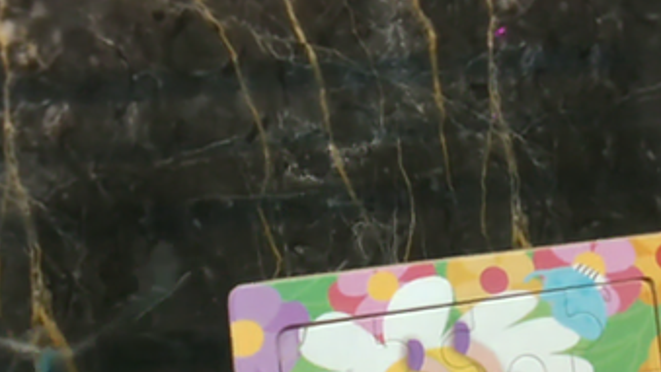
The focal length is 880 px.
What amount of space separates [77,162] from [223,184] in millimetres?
43

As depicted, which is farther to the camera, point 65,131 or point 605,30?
point 605,30

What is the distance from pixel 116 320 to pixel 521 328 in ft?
0.41

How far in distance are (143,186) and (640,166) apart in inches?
6.23

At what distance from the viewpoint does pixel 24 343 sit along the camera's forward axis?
25.7cm

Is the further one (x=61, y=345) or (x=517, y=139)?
(x=517, y=139)

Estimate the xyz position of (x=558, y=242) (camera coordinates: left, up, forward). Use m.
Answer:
(-0.073, -0.018, 0.281)

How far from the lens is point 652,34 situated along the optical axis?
0.946 ft

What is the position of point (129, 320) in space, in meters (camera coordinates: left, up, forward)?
(0.059, -0.040, 0.261)

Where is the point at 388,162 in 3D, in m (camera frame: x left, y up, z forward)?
(-0.018, 0.007, 0.274)

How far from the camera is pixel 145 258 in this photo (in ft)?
0.86

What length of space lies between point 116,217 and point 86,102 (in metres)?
0.04

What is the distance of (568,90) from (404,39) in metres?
0.06

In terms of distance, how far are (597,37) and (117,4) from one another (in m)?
0.15

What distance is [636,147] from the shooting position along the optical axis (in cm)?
28.5

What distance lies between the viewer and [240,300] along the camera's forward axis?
263mm

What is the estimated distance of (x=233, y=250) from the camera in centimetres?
26.6

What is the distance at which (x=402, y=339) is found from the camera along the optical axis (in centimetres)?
26.8

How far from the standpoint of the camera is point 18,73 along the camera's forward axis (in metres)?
0.26

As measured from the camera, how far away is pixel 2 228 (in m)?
0.26

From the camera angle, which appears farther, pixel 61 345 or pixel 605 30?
pixel 605 30
